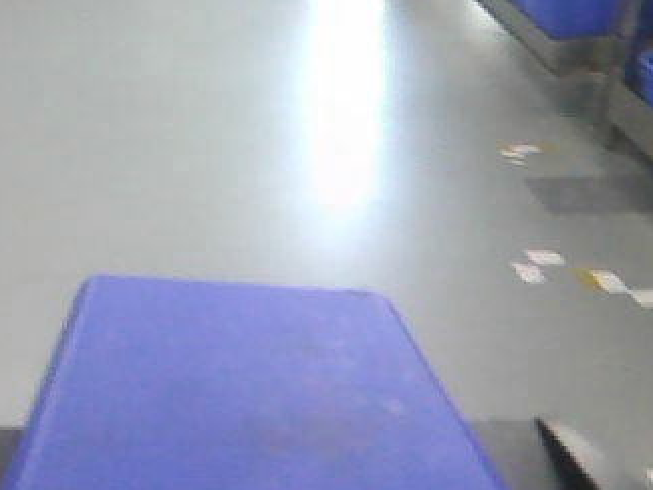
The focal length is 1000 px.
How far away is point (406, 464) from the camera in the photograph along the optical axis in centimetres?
8.3

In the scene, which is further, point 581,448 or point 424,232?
point 424,232

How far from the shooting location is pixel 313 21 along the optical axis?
3.30 metres

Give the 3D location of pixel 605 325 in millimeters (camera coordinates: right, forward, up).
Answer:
(519, 1917, -150)

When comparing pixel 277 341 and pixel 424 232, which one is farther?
pixel 424 232

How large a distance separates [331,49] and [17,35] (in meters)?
0.98

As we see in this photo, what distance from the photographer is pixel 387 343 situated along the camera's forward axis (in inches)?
4.03

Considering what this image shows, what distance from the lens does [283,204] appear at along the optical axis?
7.231ft

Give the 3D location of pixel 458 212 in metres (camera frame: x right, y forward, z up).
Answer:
(0.293, 2.244, 0.074)

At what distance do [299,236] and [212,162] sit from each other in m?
0.38

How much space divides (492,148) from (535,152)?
0.339 ft

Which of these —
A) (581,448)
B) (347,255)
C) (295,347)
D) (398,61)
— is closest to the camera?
(295,347)

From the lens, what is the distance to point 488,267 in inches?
81.13

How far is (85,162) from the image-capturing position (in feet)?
7.52

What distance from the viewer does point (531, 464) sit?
0.10 m

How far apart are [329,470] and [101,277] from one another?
0.04 metres

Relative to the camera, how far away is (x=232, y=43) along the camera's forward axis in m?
3.06

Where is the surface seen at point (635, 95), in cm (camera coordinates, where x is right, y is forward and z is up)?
(72.8, 241.7, 35.6)

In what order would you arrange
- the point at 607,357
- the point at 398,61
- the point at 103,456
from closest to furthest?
1. the point at 103,456
2. the point at 607,357
3. the point at 398,61

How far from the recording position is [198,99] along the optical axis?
8.748ft

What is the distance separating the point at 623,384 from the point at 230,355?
5.795 feet

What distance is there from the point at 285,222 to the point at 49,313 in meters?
0.58

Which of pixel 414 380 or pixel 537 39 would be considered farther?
pixel 537 39
